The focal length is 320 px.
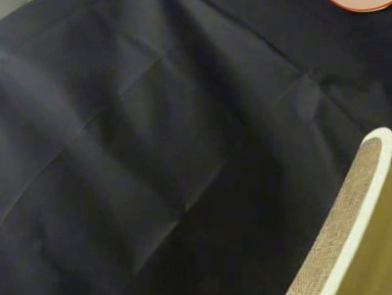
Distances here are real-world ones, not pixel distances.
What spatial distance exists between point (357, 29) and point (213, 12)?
18.96 inches

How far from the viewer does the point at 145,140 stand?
0.892m

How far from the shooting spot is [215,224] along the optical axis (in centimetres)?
87.0

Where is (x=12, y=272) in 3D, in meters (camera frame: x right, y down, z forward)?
(-0.515, 0.348, 0.704)

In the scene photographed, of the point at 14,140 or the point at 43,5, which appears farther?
the point at 43,5

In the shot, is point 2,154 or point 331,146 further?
point 331,146

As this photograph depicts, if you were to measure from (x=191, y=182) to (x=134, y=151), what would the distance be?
185mm

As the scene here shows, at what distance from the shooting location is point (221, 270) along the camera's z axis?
837 millimetres

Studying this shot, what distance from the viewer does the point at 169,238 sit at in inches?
32.32

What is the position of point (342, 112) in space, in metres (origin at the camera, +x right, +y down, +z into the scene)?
(0.462, -0.142, 0.950)

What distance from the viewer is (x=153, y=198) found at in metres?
0.837

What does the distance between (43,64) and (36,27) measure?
7.34 inches

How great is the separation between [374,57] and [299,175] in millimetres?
489

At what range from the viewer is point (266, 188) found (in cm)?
94.0

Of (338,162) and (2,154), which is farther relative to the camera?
(338,162)

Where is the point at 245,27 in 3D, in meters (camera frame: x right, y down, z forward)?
(0.145, -0.469, 1.007)

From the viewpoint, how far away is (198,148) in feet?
2.984

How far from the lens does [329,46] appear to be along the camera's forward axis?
2.860ft

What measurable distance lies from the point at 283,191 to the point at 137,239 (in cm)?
47.1

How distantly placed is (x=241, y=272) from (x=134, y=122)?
0.576m

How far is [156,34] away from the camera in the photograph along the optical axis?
3.247 ft
